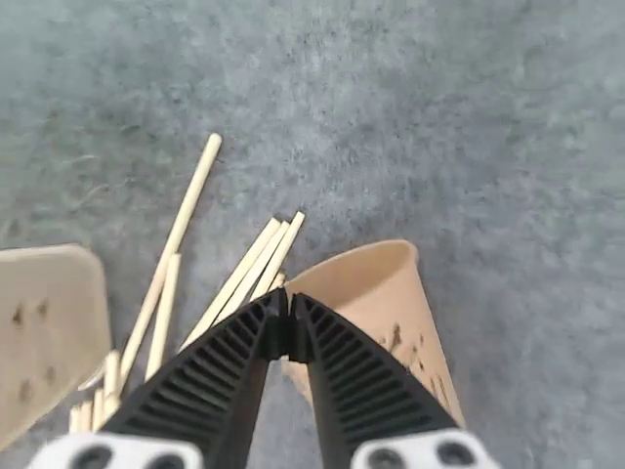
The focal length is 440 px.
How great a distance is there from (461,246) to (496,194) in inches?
1.29

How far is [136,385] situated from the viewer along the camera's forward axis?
230 mm

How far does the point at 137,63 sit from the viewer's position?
0.231m

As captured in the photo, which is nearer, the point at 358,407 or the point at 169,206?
the point at 358,407

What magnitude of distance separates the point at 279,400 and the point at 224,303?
0.194 ft

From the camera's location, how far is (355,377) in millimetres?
95

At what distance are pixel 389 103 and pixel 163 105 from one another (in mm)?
118

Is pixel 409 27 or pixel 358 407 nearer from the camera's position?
pixel 358 407

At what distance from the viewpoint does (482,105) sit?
9.09 inches

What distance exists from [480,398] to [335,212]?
123 millimetres

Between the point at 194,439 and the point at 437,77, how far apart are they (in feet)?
0.690

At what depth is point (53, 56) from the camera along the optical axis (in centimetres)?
23.1

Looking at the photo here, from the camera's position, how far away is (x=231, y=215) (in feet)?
0.758

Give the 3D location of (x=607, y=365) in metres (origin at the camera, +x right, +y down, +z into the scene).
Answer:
(0.150, 0.069, 0.231)

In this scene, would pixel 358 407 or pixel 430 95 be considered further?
pixel 430 95

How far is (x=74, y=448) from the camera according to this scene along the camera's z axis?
2.82 inches

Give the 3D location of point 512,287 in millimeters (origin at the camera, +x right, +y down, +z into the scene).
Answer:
(99, 28, 231)

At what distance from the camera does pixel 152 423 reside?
3.20 inches

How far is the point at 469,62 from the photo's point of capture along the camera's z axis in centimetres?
23.1

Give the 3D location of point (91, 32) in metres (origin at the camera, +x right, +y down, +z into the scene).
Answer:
(-0.121, -0.106, 0.232)
